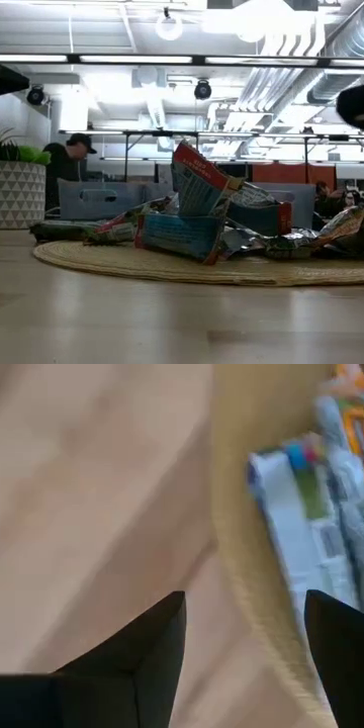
### how far do the fingers have to go forward to get to the bar at 301,515
Use inches. Format: JSON
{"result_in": 1.5}

### Up or down, in the image from the gripper's camera, to point the fingers at the bar at 301,515? Format: JSON
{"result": "up"}

### Determine the left-right offset of the bar at 301,515 from the fingertips. Use inches. Format: JSON Count right as positive.
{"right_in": 1.0}

